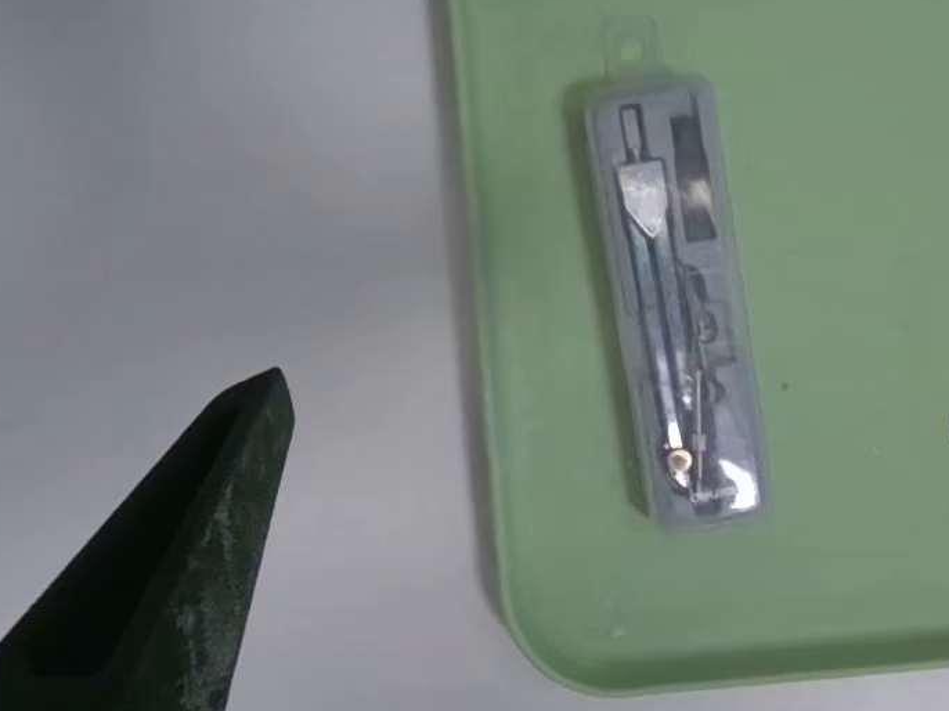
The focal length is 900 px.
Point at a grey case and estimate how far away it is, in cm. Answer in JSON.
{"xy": [677, 300], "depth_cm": 24.8}
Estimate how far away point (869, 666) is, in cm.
27.4
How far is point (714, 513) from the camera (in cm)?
25.4
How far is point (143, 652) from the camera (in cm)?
7.7
